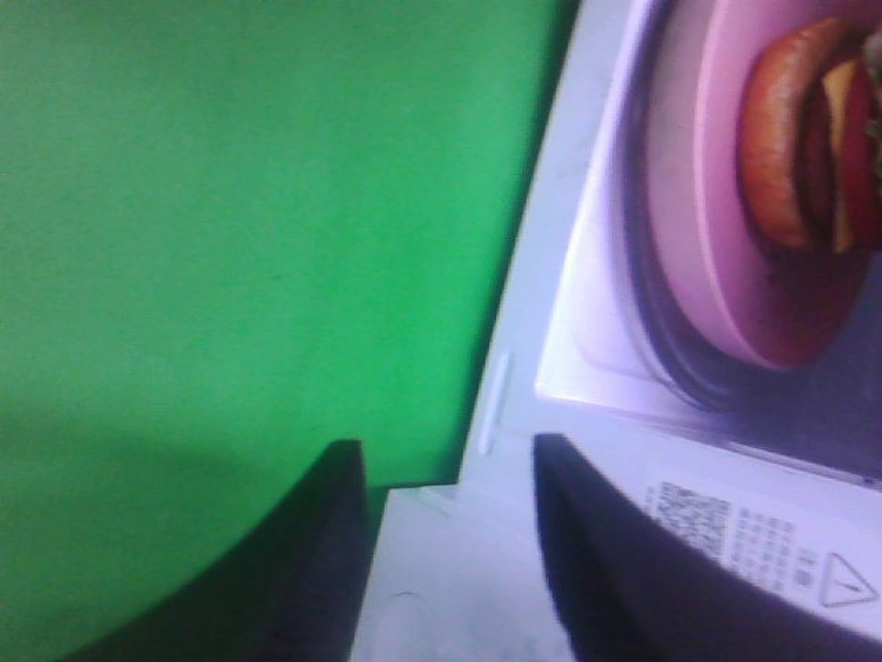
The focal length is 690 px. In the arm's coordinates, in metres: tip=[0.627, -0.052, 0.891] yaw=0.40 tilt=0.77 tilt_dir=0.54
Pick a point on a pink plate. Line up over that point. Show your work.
Pink plate: pixel (766, 304)
Where the gripper would land: (153, 335)
Offset right in the image ≈ 0.270 m
Offset up in the image ≈ -0.025 m, ignoring height (the point only appears above the landing spot because of the viewpoint)
Image right, in the arm's axes = (cos(yaw), sin(yaw)) = (cos(0.40), sin(0.40)) = (0.921, 0.389)
Image up, in the arm's axes = (-sin(yaw), cos(yaw)) = (-0.389, 0.921)
Move = offset right × image right + offset up × image up = 0.270 × (0.921, 0.389) + (-0.025) × (-0.389, 0.921) = (0.258, 0.082) m
Target = tip + move = (0.627, -0.052) + (0.258, 0.082) = (0.885, 0.030) m
Length of the move = √(0.258² + 0.082²) = 0.271 m
Lined up to begin with (within 0.02 m)? 0.271 ≥ 0.02, so no
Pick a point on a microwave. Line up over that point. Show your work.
Microwave: pixel (580, 311)
Where the gripper would land: (153, 335)
Offset right in the image ≈ 0.148 m
Offset up in the image ≈ -0.010 m, ignoring height (the point only appears above the landing spot because of the viewpoint)
Image right, in the arm's axes = (cos(yaw), sin(yaw)) = (cos(0.40), sin(0.40)) = (0.921, 0.389)
Image up, in the arm's axes = (-sin(yaw), cos(yaw)) = (-0.389, 0.921)
Move = offset right × image right + offset up × image up = 0.148 × (0.921, 0.389) + (-0.010) × (-0.389, 0.921) = (0.140, 0.048) m
Target = tip + move = (0.627, -0.052) + (0.140, 0.048) = (0.767, -0.004) m
Length of the move = √(0.140² + 0.048²) = 0.148 m
Lined up to begin with (within 0.02 m)? 0.148 ≥ 0.02, so no
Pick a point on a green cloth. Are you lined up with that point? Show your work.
Green cloth: pixel (262, 199)
Where the gripper would land: (153, 335)
Offset right in the image ≈ 0.037 m
Offset up in the image ≈ 0.036 m
Image right, in the arm's axes = (cos(yaw), sin(yaw)) = (cos(0.40), sin(0.40)) = (0.921, 0.389)
Image up, in the arm's axes = (-sin(yaw), cos(yaw)) = (-0.389, 0.921)
Move = offset right × image right + offset up × image up = 0.037 × (0.921, 0.389) + 0.036 × (-0.389, 0.921) = (0.020, 0.048) m
Target = tip + move = (0.627, -0.052) + (0.020, 0.048) = (0.647, -0.004) m
Length of the move = √(0.020² + 0.048²) = 0.052 m
Lined up (within 0.02 m)? 0.052 ≥ 0.02, so no
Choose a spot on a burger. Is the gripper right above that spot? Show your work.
Burger: pixel (809, 127)
Where the gripper would land: (153, 335)
Offset right in the image ≈ 0.254 m
Offset up in the image ≈ 0.059 m
Image right, in the arm's axes = (cos(yaw), sin(yaw)) = (cos(0.40), sin(0.40)) = (0.921, 0.389)
Image up, in the arm's axes = (-sin(yaw), cos(yaw)) = (-0.389, 0.921)
Move = offset right × image right + offset up × image up = 0.254 × (0.921, 0.389) + 0.059 × (-0.389, 0.921) = (0.211, 0.153) m
Target = tip + move = (0.627, -0.052) + (0.211, 0.153) = (0.838, 0.101) m
Length of the move = √(0.211² + 0.153²) = 0.261 m
Lined up (within 0.02 m)? 0.261 ≥ 0.02, so no
